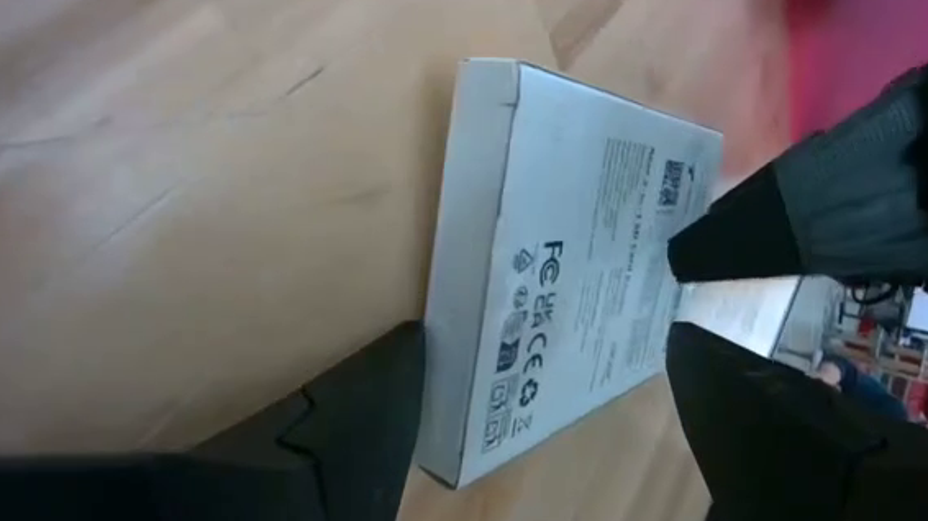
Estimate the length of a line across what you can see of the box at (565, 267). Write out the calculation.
Physical span ≈ 6.9 cm
Edge pixels: (538, 441), (593, 88)
Span in pixels = √((593 - 538)² + (441 - 88)²) = 357 px
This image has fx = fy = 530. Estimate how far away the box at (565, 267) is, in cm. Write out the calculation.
Distance = focal length × physical span / span in pixels = 530 × 6.9 / 357 = 10.2 cm
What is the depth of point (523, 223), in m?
0.086
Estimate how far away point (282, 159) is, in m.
0.072
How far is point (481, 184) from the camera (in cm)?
8.2
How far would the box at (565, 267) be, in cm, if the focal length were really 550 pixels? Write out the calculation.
Distance = focal length × physical span / span in pixels = 550 × 6.9 / 357 = 10.6 cm
